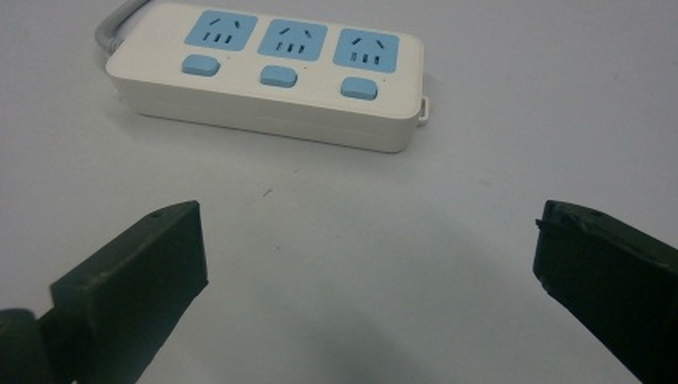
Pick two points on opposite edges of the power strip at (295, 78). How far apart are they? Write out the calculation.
Physical size ≈ 16.7 cm
Edge pixels: (114, 53), (425, 97)
Apparent size = √((425 - 114)² + (97 - 53)²) = 314 px
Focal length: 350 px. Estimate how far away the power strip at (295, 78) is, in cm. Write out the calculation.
Depth = focal length × physical size / apparent size = 350 × 16.7 / 314 = 18.6 cm
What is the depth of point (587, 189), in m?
0.185
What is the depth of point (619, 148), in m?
0.201
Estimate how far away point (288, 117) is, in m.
0.181
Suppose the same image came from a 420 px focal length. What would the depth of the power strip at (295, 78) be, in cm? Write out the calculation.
Depth = focal length × physical size / apparent size = 420 × 16.7 / 314 = 22.3 cm
